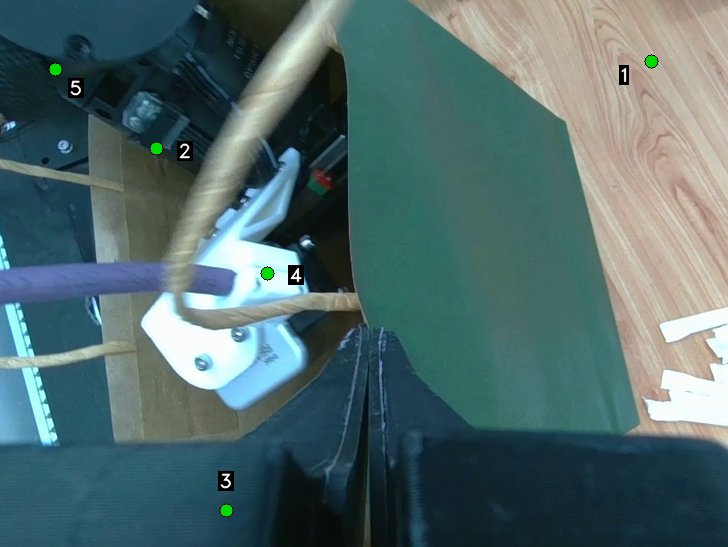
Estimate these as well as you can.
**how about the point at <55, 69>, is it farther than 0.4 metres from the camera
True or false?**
false

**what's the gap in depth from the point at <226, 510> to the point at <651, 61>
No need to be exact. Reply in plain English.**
0.44 metres, approximately.

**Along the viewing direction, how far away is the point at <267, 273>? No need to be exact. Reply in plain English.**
The depth is 0.16 metres.

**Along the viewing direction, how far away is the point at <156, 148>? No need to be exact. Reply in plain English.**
Looks like 0.19 metres.

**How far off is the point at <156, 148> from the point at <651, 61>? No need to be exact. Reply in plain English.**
0.44 metres

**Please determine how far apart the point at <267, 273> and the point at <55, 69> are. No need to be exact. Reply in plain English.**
roughly 0.08 metres

